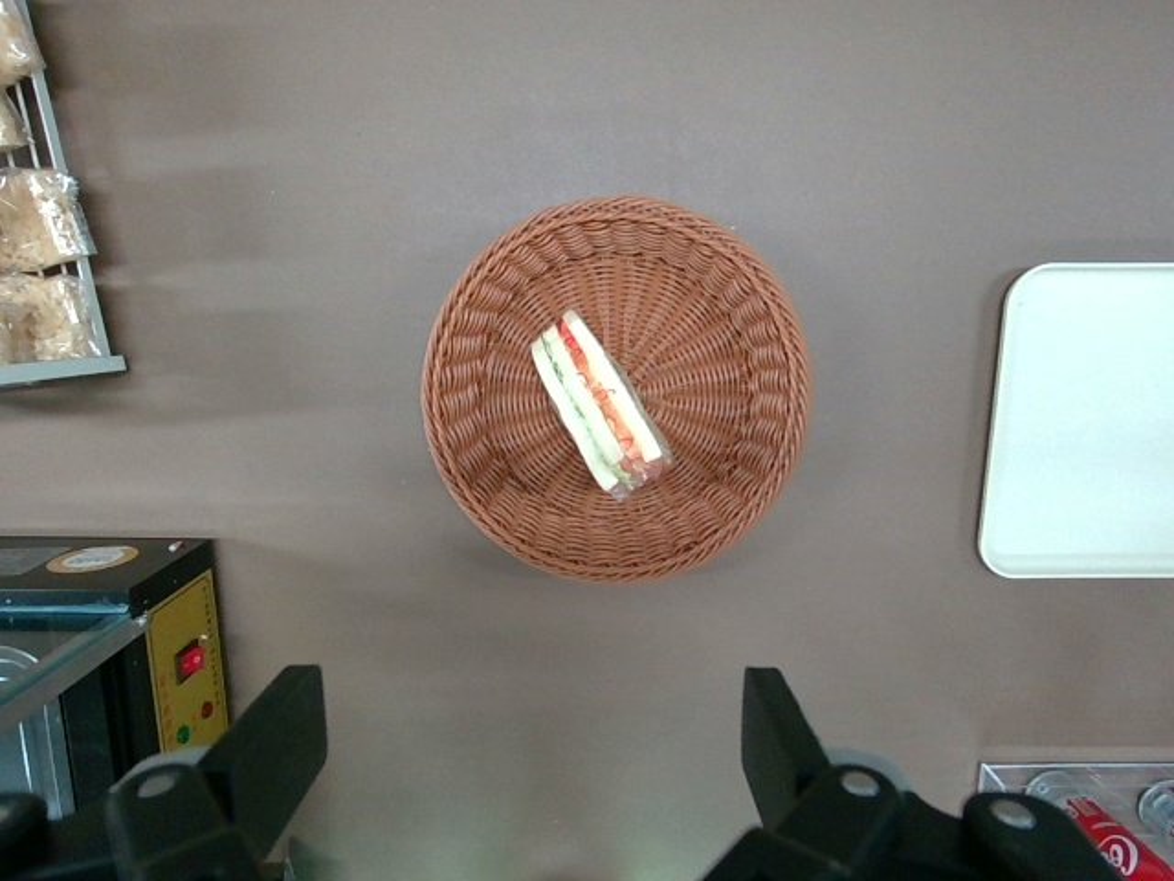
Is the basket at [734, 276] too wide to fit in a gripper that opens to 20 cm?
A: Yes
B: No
A
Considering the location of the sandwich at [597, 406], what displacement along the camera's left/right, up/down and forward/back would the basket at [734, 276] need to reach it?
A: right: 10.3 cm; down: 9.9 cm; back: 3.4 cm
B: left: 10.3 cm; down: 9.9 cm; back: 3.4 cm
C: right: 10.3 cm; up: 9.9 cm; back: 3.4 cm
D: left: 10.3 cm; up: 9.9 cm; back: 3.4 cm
B
